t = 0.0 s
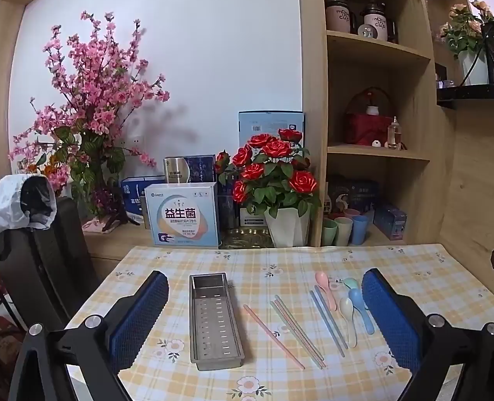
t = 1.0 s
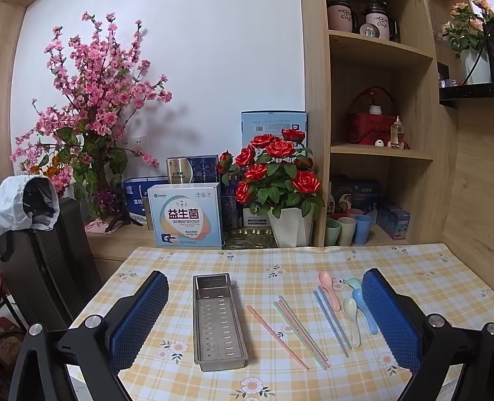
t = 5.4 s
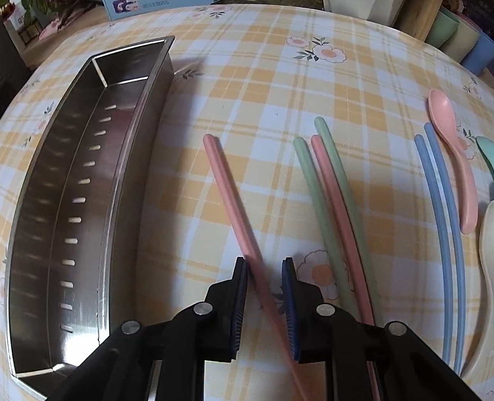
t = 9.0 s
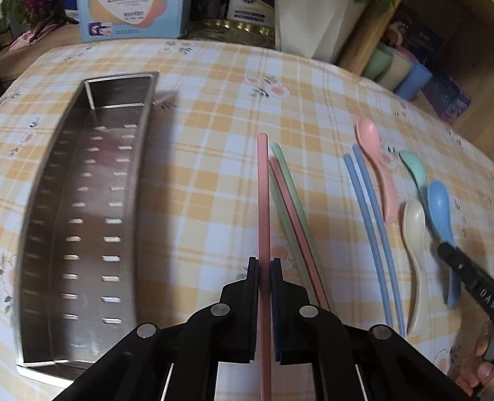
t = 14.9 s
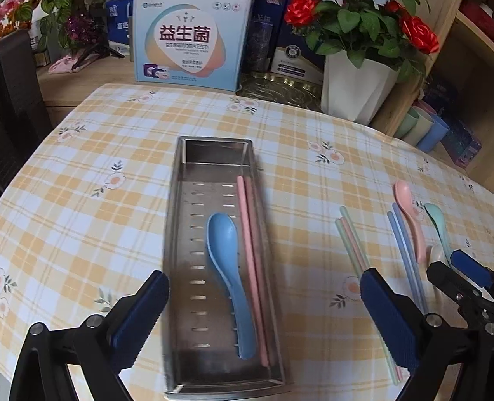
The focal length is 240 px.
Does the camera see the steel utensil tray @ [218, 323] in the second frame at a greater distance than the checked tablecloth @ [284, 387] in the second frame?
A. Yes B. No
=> A
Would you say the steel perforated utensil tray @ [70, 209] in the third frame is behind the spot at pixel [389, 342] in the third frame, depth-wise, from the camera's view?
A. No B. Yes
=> B
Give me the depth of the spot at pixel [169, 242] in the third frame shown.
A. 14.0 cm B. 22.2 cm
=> A
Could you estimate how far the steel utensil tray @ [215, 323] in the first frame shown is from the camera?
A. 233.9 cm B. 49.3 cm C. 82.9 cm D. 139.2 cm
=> B
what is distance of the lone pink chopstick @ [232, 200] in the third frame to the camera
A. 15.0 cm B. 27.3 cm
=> A
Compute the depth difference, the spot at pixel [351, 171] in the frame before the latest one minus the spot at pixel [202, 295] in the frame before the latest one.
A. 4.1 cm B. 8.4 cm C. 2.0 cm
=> B
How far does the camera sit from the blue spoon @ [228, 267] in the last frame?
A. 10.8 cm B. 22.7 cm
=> B
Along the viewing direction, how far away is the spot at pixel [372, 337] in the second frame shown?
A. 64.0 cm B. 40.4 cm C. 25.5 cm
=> B
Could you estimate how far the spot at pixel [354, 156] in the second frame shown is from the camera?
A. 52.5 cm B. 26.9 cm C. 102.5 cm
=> C
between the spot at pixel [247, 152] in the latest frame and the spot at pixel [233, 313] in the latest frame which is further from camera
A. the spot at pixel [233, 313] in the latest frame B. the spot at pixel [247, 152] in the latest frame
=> B
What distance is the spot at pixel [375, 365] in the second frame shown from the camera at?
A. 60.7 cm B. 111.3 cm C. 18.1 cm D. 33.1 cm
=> D
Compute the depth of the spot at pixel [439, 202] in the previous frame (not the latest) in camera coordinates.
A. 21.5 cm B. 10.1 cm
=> A
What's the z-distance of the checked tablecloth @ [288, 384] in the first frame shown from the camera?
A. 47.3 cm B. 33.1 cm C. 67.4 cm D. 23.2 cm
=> B
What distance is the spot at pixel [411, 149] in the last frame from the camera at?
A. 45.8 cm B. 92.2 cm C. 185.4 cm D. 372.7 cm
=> A
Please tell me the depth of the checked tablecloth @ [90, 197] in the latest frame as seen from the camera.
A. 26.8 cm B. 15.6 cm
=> A
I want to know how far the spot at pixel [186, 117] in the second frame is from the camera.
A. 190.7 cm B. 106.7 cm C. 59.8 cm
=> B
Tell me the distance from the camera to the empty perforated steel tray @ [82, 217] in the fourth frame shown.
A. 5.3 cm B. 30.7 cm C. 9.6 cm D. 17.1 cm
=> D
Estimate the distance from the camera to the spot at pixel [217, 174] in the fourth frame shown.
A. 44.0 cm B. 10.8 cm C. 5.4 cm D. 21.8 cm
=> D
